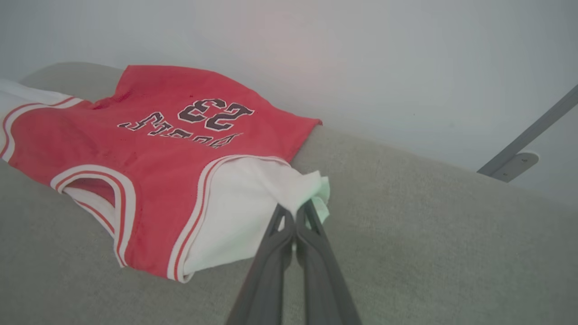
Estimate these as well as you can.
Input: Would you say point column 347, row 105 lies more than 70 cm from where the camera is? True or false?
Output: False
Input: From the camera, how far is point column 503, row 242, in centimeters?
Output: Around 25 cm.
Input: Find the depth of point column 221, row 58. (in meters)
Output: Around 0.46 m.
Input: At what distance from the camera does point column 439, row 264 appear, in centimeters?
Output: I'd say 23 cm.
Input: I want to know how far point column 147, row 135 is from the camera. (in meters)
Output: About 0.29 m from the camera.
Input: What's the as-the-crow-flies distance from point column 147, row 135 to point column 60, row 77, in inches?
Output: About 15 in apart.
